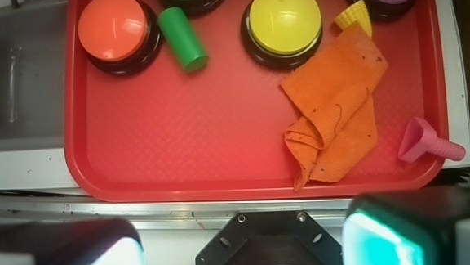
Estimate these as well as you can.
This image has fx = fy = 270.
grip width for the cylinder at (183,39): 29 mm.
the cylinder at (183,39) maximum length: 66 mm.
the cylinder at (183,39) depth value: 261 mm.
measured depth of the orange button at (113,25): 258 mm.
